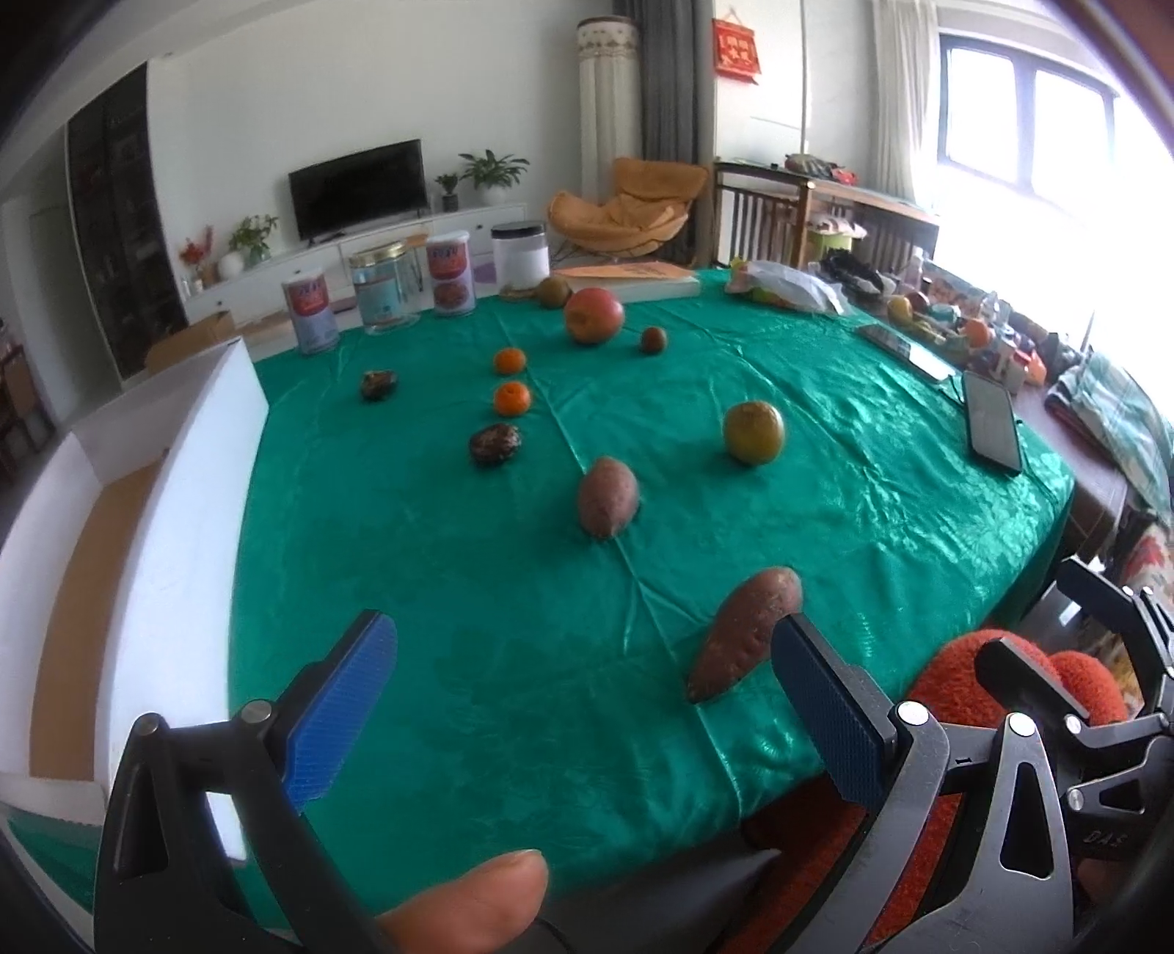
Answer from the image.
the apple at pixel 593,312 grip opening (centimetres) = 7
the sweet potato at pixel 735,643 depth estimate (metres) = 0.20
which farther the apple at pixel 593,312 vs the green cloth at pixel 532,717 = apple
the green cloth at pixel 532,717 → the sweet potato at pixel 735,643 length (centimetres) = 11
